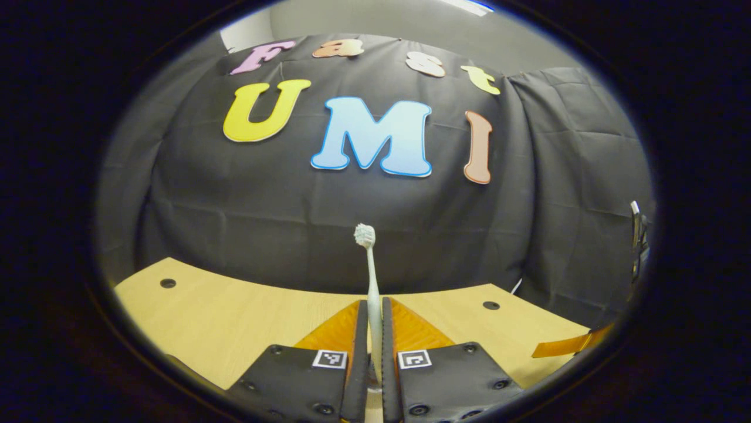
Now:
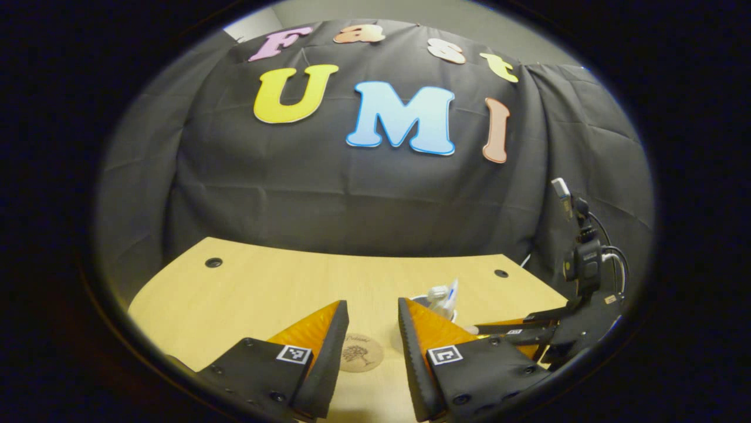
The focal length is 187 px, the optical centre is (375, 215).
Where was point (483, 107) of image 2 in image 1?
[463, 121]
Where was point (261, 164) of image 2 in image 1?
[224, 185]
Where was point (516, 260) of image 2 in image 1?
[506, 288]
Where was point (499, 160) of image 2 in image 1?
[482, 181]
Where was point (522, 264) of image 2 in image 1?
[513, 291]
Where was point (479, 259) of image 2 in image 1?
[464, 292]
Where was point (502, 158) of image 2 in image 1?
[485, 179]
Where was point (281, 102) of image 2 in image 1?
[250, 119]
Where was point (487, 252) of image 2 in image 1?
[473, 283]
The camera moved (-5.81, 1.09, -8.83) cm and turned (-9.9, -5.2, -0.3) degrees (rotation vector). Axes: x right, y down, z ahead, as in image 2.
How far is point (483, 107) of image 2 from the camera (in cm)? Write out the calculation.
Match in image 1: (463, 121)
Lens distortion: too large to triangulate
Estimated depth ≈ 58.9 cm
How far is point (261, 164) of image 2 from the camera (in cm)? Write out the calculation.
Match in image 1: (224, 185)
Lens distortion: too large to triangulate
Estimated depth ≈ 63.3 cm
